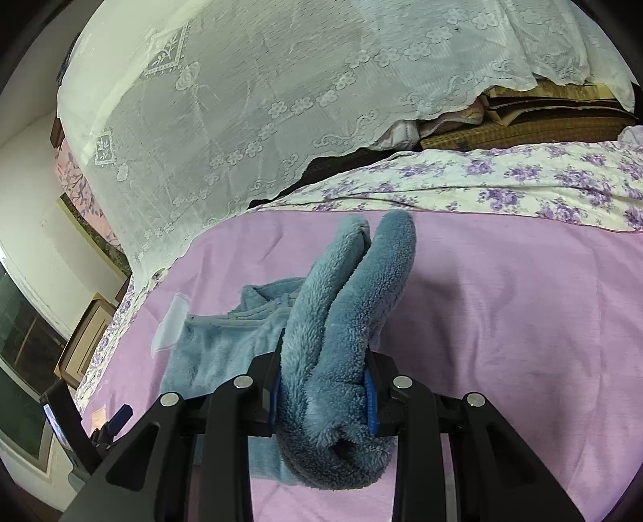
What's the depth to the pink blanket at [502, 305], in mm? Roughly is fine. Say it as you would aloud.
One hundred eighty-two millimetres.
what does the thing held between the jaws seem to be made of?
soft, fluffy fleece
Judging from the image, how far is the blue fleece garment at [345, 305] from the floral sheet at [522, 181], in mm? Roughly is fine. Say it as you would aloud.
Three hundred nine millimetres.
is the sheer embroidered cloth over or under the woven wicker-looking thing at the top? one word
over
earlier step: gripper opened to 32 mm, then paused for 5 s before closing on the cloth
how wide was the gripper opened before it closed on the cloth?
32 mm
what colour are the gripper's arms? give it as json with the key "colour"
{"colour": "black"}
